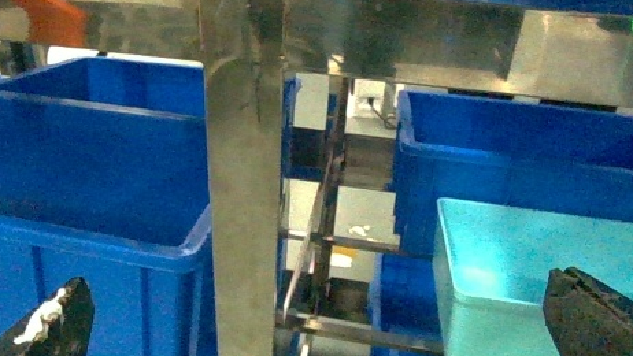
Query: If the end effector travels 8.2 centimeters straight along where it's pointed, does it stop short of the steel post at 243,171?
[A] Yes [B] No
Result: A
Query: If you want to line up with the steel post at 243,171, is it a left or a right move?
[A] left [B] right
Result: A
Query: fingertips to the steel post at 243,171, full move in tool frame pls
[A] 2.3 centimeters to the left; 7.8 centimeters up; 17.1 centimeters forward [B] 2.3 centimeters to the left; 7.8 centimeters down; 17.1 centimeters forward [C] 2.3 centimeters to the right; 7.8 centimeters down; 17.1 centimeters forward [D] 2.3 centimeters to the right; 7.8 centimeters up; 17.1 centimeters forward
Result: B
